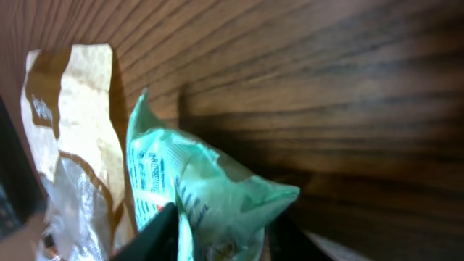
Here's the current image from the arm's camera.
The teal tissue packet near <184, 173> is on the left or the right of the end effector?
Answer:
Left.
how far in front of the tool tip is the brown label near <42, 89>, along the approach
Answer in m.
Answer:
0.094 m.
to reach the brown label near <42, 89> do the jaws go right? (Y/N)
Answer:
N.
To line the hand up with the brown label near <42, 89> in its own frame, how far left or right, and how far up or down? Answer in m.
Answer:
Left by 0.137 m; up by 0.027 m.
